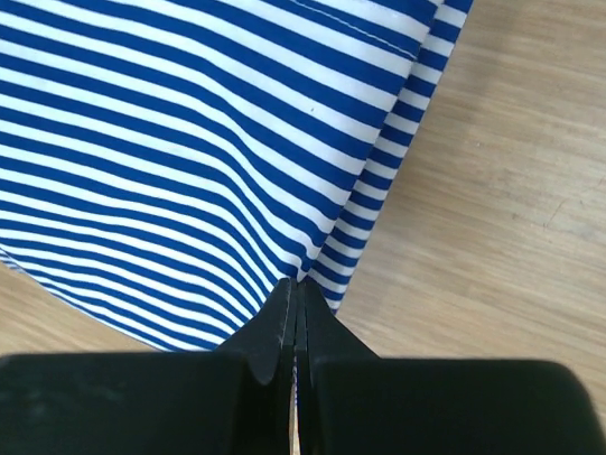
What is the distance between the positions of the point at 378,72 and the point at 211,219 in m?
0.09

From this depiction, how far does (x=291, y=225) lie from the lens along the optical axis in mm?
148

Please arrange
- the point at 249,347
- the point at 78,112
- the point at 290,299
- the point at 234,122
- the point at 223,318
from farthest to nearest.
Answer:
the point at 223,318 → the point at 78,112 → the point at 234,122 → the point at 290,299 → the point at 249,347

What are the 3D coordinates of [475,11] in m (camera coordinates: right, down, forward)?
(0.060, -0.074, 0.151)

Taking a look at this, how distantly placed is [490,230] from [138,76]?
149mm

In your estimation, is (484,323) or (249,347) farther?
(484,323)

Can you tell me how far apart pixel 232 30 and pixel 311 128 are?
4.3 centimetres

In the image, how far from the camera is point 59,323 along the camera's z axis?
0.29 metres

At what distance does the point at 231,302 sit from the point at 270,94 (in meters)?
0.09

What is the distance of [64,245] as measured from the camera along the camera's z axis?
0.20m

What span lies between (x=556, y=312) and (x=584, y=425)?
6.65 inches

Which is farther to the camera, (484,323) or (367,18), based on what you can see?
(484,323)

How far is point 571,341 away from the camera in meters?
0.18

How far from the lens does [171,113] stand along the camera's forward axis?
168 mm

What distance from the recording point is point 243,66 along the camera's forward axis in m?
0.14

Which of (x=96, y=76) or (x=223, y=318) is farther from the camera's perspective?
(x=223, y=318)

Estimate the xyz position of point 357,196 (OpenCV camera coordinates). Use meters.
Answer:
(0.019, -0.011, 0.155)

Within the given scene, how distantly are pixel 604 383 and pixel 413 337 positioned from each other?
79mm

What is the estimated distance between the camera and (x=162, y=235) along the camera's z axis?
190 mm

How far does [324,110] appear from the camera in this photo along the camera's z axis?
134 millimetres

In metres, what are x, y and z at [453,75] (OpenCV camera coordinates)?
(0.055, -0.056, 0.161)

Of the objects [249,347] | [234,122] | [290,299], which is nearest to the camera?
[249,347]

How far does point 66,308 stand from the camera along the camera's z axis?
28.4 centimetres
